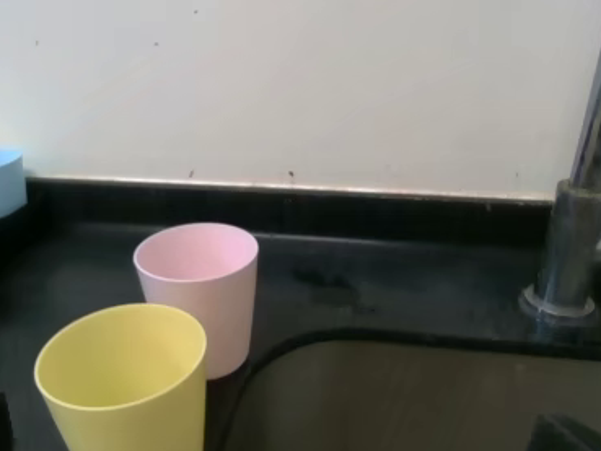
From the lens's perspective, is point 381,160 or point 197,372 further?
point 381,160

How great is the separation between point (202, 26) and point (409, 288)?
0.29 m

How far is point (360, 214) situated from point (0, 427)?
435mm

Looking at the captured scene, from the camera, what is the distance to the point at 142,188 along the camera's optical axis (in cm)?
52.8

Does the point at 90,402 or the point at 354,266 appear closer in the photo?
the point at 90,402

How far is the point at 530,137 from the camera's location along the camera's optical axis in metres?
0.47

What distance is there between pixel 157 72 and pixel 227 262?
0.743 ft

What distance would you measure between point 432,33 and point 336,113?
0.10 metres

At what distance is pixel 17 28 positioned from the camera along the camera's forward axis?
0.49 meters

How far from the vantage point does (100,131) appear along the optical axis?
52.6 cm

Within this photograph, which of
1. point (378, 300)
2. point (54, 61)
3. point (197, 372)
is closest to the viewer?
point (197, 372)

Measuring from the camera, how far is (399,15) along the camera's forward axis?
447 mm

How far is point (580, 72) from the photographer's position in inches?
17.66

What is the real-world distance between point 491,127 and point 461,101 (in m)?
0.04

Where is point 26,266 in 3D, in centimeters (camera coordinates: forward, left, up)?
(48.1, 25.6, -3.8)

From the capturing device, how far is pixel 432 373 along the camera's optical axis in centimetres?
35.5

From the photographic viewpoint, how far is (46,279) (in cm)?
46.0

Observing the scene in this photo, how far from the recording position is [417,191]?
1.665 feet

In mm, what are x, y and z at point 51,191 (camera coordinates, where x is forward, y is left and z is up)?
(538, 259, 35)

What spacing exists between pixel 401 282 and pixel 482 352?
98 mm

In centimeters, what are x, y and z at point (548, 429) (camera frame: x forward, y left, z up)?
(9.4, -4.3, -3.5)

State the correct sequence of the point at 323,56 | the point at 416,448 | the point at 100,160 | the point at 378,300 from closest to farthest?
the point at 416,448, the point at 378,300, the point at 323,56, the point at 100,160
